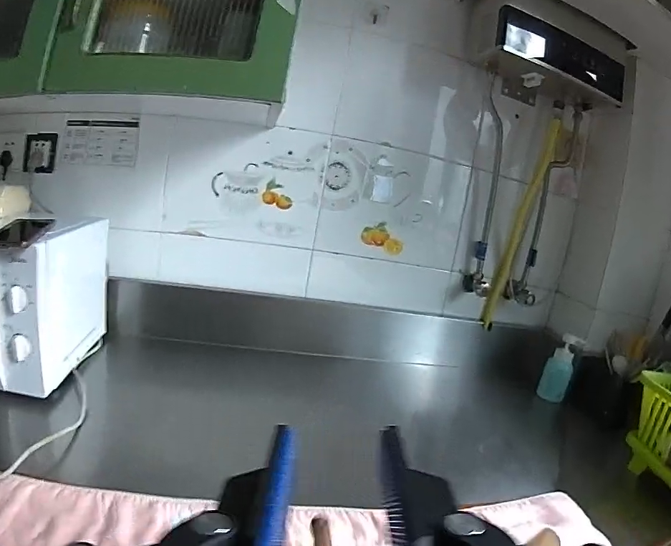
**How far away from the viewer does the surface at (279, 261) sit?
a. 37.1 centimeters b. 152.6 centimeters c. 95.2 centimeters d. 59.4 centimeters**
c

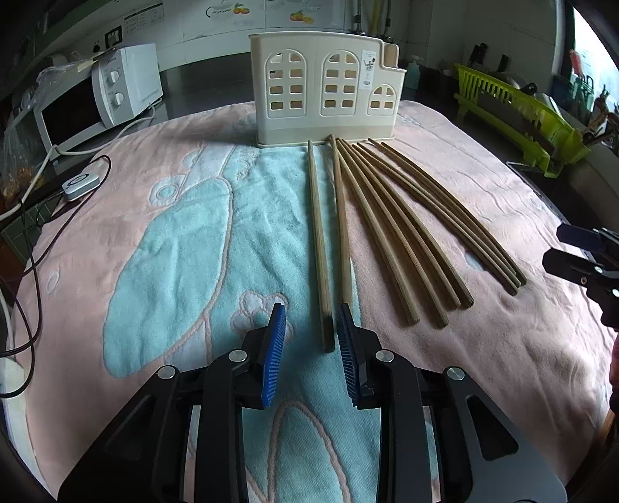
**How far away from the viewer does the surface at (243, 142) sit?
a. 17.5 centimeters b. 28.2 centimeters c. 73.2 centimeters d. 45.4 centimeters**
b

